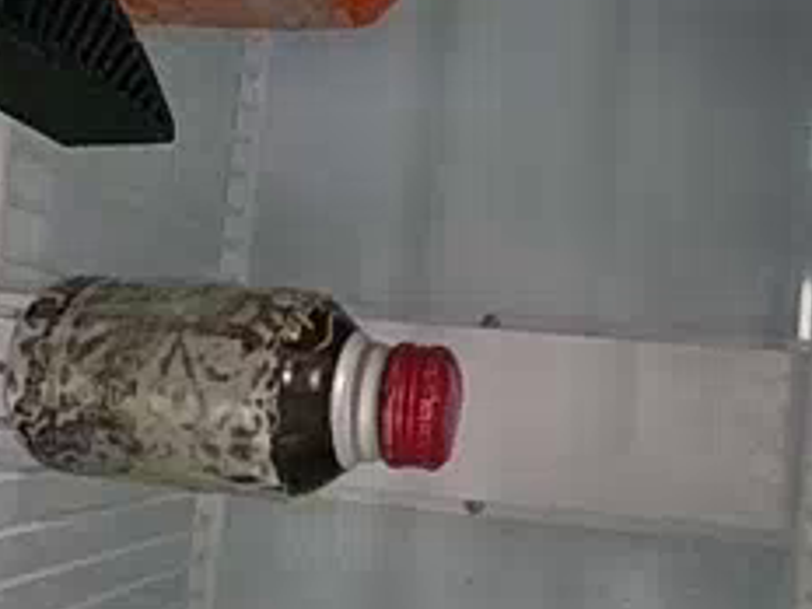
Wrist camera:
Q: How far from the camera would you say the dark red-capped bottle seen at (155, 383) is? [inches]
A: 8.2 in.
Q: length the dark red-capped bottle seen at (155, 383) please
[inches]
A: 5.1 in.
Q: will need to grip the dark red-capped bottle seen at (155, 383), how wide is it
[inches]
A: 2.3 in.
